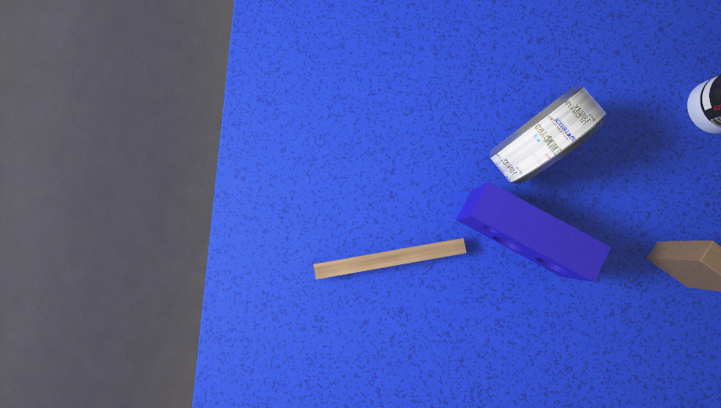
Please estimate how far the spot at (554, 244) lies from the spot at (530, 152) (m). 0.072 meters
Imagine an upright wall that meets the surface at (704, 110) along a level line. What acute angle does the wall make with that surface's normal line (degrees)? 89°
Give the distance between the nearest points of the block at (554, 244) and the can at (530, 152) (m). 0.012 meters
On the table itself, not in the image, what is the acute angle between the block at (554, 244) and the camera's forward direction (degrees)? 56°
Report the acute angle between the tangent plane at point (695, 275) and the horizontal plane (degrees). 90°
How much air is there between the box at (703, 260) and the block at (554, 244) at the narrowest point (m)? 0.060 meters
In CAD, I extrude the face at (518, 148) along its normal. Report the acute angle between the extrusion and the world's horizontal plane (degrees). 37°
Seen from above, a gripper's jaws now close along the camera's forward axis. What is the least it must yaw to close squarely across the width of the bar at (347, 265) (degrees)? 10°
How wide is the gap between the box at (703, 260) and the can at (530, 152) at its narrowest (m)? 0.115 meters
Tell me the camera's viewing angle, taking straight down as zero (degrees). 6°
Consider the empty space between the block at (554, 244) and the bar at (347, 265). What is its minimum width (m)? 0.012 meters
